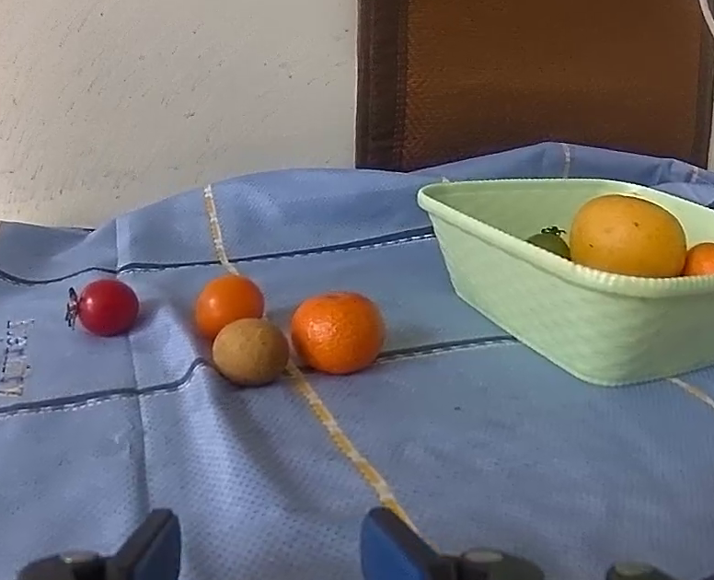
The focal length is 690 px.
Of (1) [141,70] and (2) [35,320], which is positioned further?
(1) [141,70]

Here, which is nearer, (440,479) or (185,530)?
(185,530)

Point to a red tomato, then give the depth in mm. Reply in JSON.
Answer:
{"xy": [109, 306], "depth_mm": 299}

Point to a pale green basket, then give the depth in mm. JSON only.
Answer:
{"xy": [615, 341], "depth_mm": 259}

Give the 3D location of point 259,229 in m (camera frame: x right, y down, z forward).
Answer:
(-0.063, -0.039, 0.439)

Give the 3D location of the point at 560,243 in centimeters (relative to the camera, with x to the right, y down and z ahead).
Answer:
(10.9, -2.6, 35.6)

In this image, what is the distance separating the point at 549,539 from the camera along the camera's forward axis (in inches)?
7.36

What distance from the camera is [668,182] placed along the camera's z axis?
0.574 metres

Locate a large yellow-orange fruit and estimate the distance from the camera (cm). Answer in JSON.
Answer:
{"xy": [628, 237], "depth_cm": 31.7}

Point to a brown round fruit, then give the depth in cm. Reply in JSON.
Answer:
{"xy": [251, 352], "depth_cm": 25.5}

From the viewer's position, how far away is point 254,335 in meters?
0.258

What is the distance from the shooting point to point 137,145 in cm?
46.8

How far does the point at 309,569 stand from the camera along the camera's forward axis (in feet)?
0.564

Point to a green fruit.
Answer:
(550, 241)

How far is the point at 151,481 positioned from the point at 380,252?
258 mm

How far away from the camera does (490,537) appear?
0.614 ft

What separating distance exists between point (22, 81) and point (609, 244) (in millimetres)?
386

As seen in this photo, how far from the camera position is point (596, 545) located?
18.4 cm

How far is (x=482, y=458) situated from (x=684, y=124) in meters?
0.520

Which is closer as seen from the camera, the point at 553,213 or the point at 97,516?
the point at 97,516

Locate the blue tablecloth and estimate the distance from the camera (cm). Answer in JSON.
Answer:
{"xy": [44, 469], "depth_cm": 20.5}

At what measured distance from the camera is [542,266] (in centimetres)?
26.2

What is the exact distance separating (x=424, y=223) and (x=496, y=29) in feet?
0.573
